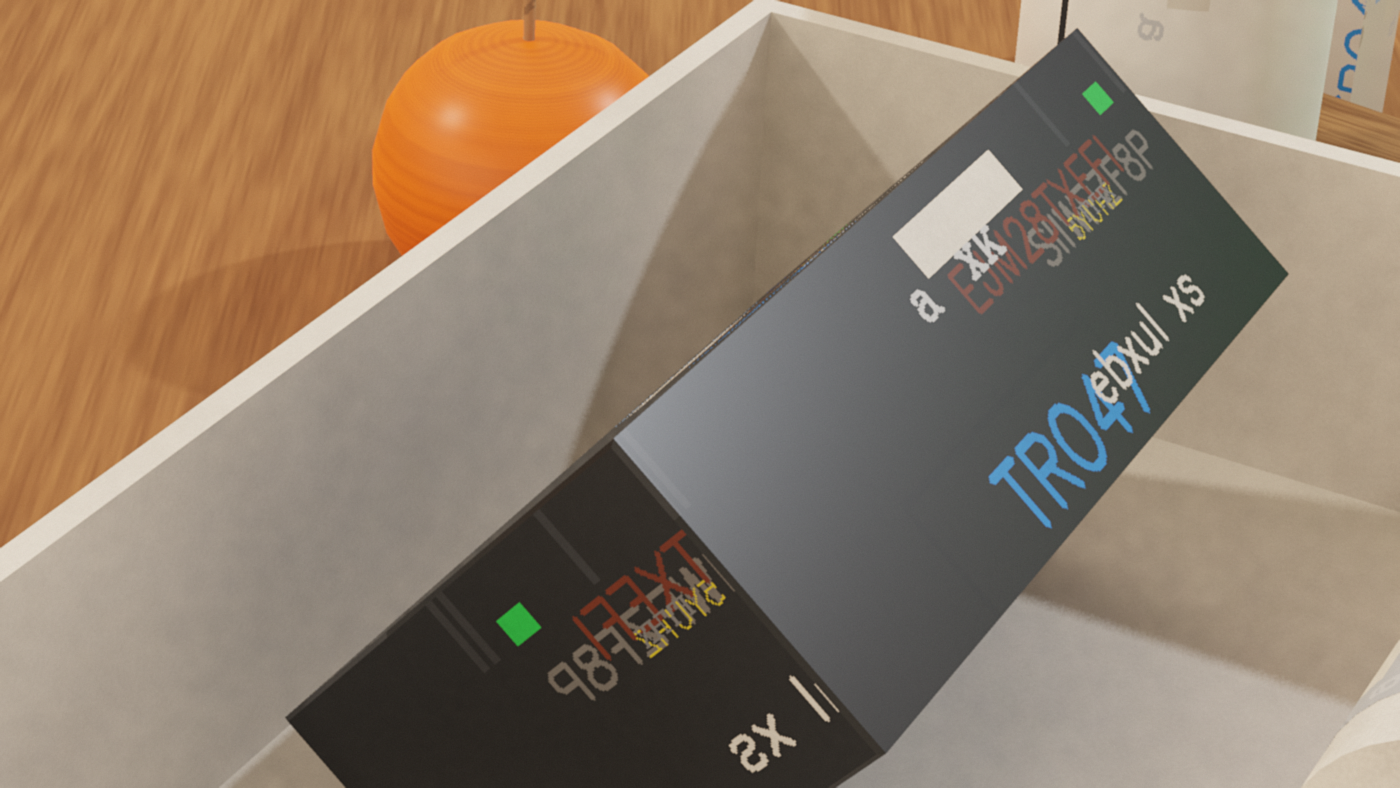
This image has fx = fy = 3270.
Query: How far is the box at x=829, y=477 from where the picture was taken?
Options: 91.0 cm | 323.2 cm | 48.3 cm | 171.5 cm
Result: 48.3 cm
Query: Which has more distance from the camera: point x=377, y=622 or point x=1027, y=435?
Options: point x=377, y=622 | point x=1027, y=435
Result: point x=377, y=622
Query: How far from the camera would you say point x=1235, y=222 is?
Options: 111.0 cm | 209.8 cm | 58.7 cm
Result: 58.7 cm
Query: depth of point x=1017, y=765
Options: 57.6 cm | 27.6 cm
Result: 57.6 cm
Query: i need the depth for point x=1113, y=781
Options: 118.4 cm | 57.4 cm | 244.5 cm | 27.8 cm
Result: 57.4 cm
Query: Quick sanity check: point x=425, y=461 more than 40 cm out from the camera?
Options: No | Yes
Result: Yes
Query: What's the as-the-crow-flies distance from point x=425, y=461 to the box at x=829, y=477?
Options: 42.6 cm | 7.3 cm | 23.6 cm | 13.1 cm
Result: 13.1 cm
